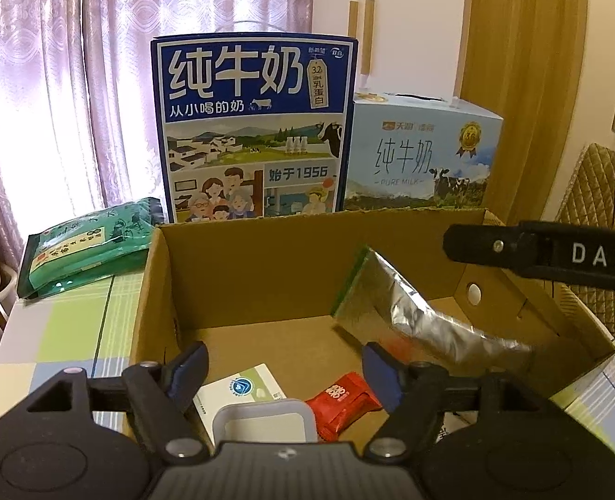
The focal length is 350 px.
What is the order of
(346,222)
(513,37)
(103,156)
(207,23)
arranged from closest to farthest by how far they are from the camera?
(346,222)
(513,37)
(207,23)
(103,156)

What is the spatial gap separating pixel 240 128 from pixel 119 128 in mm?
1008

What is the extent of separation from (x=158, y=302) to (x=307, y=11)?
126.8 cm

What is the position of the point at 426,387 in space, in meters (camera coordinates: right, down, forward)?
(0.032, 0.037, 0.084)

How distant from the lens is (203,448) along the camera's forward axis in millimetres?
57

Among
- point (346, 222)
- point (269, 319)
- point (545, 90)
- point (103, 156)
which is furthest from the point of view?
point (103, 156)

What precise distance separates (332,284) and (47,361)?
1.037 ft

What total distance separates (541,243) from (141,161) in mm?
1355

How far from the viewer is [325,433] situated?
25.1 centimetres

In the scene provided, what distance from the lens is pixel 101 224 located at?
39.7 cm

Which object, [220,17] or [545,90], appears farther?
[220,17]

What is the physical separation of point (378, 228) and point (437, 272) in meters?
0.111

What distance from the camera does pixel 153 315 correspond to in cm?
20.8

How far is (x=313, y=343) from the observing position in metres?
0.340

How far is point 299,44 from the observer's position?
12.82 inches

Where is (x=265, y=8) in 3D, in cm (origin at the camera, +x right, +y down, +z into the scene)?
(-13.8, -87.9, 102.8)

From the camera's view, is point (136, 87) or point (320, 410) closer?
point (320, 410)

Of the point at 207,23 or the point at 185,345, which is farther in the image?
the point at 207,23

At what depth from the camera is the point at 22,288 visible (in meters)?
0.320

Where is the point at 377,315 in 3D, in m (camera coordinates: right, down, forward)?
(0.061, 0.057, 0.297)

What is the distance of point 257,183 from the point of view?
408 millimetres

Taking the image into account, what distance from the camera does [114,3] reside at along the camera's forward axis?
2.718ft

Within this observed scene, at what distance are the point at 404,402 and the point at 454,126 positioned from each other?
0.464 metres
